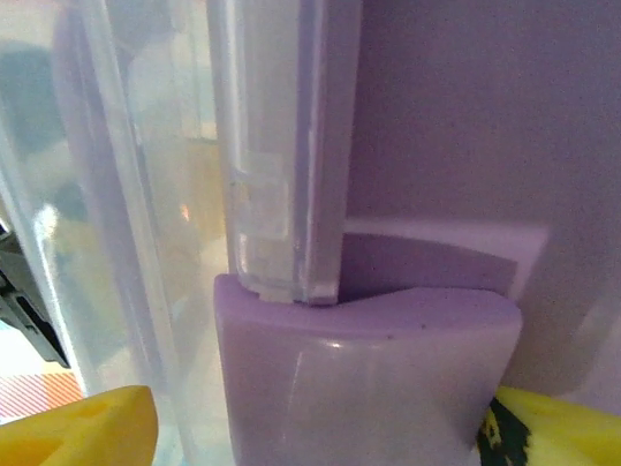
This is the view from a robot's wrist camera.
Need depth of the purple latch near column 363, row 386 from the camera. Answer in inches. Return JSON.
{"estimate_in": 2.9}
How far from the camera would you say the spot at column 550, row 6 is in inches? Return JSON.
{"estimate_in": 2.3}
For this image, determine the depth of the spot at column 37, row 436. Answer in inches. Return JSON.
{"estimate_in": 2.7}
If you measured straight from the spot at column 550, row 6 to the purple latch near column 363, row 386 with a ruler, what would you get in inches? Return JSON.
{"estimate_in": 2.4}
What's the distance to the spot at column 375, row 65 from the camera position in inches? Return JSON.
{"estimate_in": 2.5}
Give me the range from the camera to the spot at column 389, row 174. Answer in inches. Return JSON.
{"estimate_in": 2.8}
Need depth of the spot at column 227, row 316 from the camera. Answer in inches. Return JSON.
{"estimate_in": 2.9}
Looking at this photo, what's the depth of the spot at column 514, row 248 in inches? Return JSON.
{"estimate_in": 3.0}
